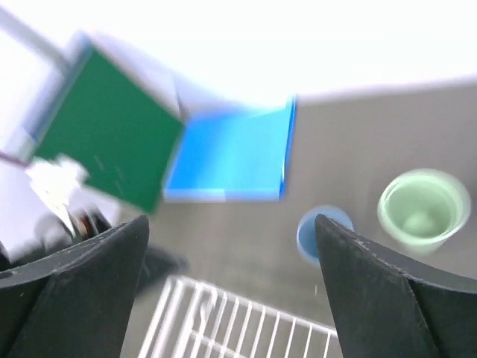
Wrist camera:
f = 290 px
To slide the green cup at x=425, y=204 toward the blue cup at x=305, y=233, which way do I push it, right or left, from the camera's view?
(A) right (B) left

(B) left

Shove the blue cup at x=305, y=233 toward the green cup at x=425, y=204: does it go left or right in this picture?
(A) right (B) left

(A) right

